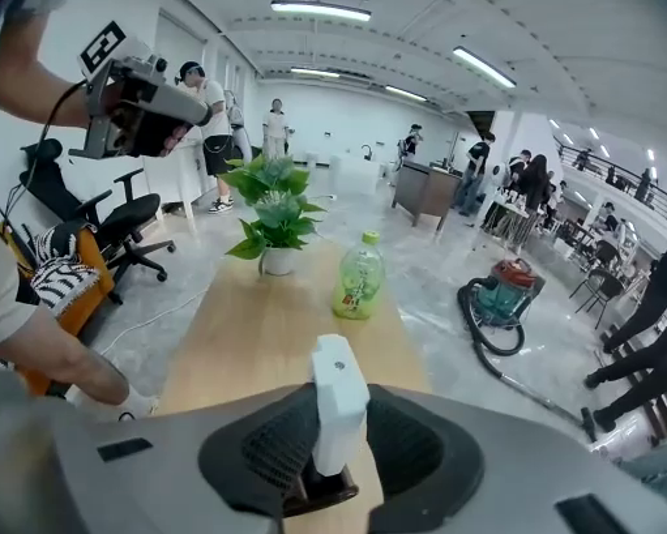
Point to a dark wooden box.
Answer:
[329,487]

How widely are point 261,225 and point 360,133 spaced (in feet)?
20.562

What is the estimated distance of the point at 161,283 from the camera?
42.68 inches

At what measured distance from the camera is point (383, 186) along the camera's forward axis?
473.8 centimetres

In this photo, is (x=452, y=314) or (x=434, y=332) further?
(x=452, y=314)

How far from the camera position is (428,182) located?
2.138 metres

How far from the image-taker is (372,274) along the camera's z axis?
1.249 feet

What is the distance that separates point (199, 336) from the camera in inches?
14.21

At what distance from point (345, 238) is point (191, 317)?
1453mm

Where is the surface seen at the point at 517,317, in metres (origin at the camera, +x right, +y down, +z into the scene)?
(1.344, 0.341, 1.077)

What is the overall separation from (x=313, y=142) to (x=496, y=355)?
21.065 feet

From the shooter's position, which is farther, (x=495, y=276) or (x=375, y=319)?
(x=495, y=276)

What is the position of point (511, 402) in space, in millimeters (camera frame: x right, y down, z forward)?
(936, 691, 661)

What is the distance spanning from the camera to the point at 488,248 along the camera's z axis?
2383 millimetres

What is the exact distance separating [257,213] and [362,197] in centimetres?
317.4

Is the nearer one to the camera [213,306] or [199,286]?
[213,306]

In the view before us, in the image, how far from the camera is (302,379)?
324mm

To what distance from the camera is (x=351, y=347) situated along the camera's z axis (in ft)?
1.290

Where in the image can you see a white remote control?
(338, 401)
